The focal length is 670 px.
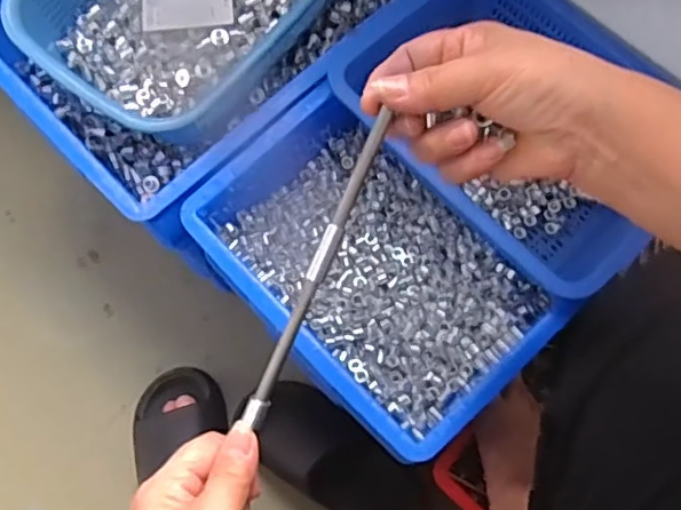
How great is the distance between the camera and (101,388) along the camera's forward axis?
0.875 meters

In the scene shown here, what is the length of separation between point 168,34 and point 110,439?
500 millimetres

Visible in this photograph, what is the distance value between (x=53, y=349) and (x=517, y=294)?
0.612 meters

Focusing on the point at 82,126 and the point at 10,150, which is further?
the point at 10,150

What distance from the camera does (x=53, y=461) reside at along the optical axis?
2.805 feet

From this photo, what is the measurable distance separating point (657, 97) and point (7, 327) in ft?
2.784

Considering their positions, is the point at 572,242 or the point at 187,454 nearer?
the point at 187,454

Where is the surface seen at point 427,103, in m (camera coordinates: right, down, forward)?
(0.044, -0.077, 0.335)

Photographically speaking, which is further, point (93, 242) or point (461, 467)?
point (93, 242)

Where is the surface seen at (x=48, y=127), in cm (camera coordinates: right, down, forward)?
(-26.9, -11.8, 62.3)

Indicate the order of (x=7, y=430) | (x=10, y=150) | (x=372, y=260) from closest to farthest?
(x=372, y=260) → (x=7, y=430) → (x=10, y=150)

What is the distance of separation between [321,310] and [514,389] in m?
0.229

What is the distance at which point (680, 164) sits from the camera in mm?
312

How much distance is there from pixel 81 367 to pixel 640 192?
76.1 centimetres

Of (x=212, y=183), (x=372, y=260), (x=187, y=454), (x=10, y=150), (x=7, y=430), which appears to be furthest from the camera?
(x=10, y=150)

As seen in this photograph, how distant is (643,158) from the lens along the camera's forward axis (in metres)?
0.318

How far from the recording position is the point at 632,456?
379mm

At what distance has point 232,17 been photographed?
0.670m

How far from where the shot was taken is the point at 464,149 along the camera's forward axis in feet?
1.124

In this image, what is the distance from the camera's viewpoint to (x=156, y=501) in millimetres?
354

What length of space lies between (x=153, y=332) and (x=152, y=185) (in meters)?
0.299

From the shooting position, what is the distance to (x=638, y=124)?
31.8cm

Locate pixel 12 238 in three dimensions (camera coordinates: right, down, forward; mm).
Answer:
(-455, -23, 937)
